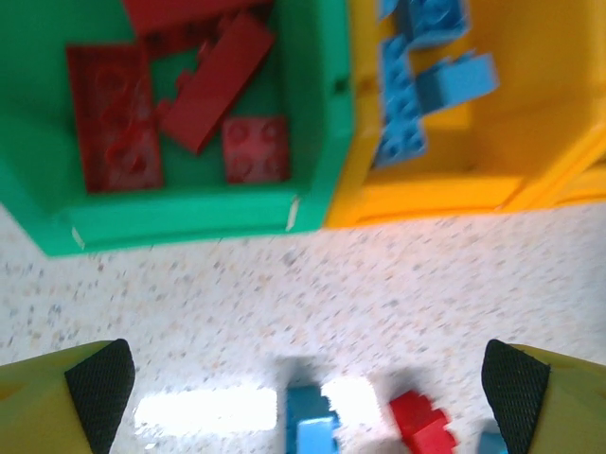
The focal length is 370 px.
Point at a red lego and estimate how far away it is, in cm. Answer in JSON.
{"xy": [110, 80], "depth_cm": 16.0}
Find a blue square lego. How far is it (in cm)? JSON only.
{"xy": [428, 23], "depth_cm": 19.4}
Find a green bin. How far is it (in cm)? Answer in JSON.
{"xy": [301, 84], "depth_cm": 15.2}
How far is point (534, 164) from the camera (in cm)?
18.4
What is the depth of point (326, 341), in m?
0.219
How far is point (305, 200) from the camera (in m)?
0.159
